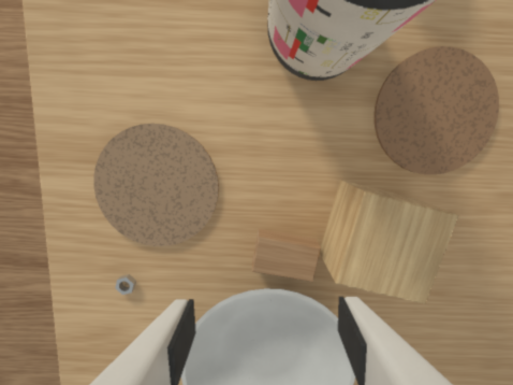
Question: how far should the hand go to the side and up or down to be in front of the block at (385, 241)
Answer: right by 71 millimetres and up by 20 millimetres

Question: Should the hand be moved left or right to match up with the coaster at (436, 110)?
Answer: right

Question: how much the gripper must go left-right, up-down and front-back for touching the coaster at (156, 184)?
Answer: left by 80 millimetres, up by 46 millimetres and forward by 99 millimetres

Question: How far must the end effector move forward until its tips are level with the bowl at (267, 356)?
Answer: 98 millimetres

